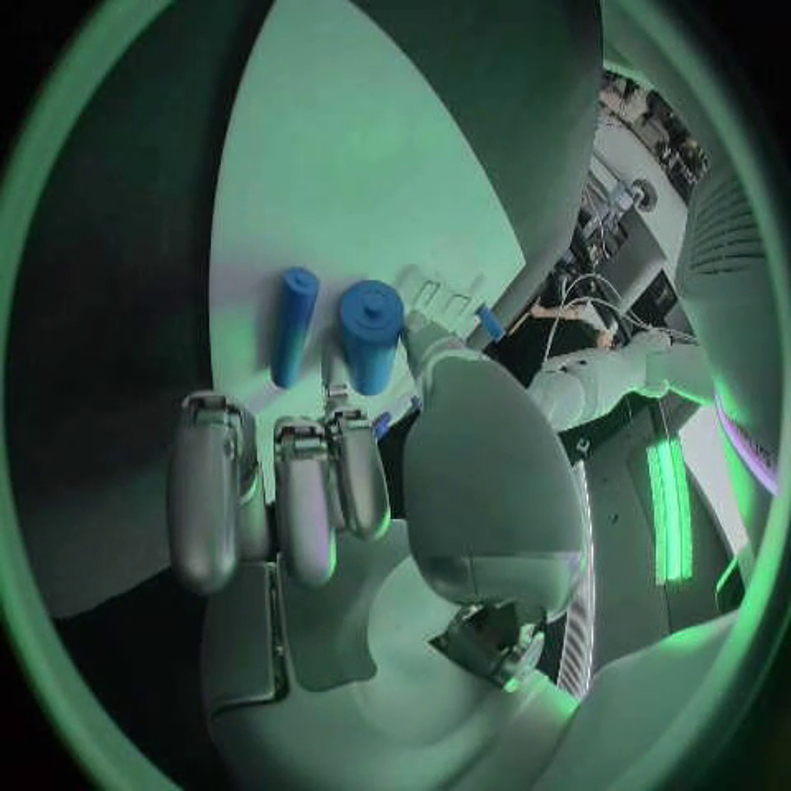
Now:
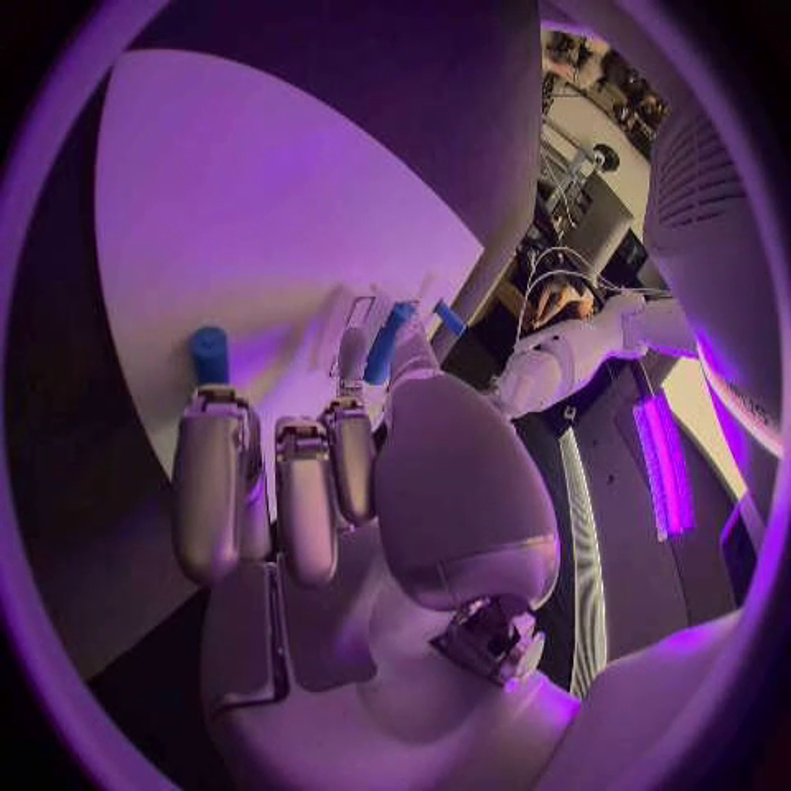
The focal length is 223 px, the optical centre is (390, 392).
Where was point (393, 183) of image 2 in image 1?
[469, 182]
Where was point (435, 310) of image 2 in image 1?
[477, 312]
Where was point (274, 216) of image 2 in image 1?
[377, 180]
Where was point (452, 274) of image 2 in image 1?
[496, 280]
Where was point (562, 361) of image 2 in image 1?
[587, 386]
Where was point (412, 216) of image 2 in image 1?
[477, 216]
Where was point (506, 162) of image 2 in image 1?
[557, 183]
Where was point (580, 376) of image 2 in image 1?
[603, 404]
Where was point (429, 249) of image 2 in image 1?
[483, 251]
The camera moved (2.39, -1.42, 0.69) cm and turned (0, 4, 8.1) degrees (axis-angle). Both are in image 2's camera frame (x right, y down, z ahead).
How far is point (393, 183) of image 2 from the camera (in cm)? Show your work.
In image 1: (469, 182)
Lens distortion: too large to triangulate
Depth ≈ 10.2 cm
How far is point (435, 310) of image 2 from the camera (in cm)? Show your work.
In image 1: (477, 312)
Lens distortion: too large to triangulate
Depth ≈ 26.8 cm
